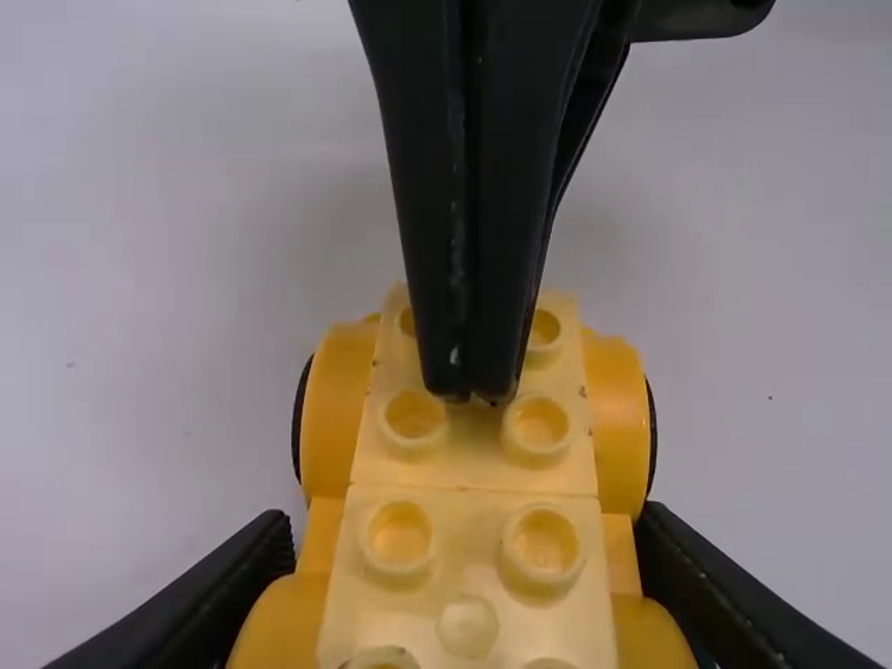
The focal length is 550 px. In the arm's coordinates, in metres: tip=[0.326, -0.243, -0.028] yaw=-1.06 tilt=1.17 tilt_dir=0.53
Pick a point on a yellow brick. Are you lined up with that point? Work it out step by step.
Yellow brick: at (456, 579)
Where the gripper would land if lowered vertically: (460, 537)
Offset right in the picture: about 0.001 m
Offset up in the picture: about -0.017 m
Picture right, in the arm's axes = (cos(yaw), sin(yaw)) = (cos(-1.06), sin(-1.06)) = (0.489, -0.872)
Picture up, in the arm's axes = (-sin(yaw), cos(yaw)) = (0.872, 0.489)
Move = offset right * picture right + offset up * picture up = 0.001 * (0.489, -0.872) + (-0.017) * (0.872, 0.489) = (-0.014, -0.009) m
Goal = tip + move = (0.326, -0.243) + (-0.014, -0.009) = (0.312, -0.252) m
Distance to move = sqrt((-0.014)^2 + (-0.009)^2) = 0.017 m
Lined up (within 0.02 m)? 0.017 < 0.02, so yes
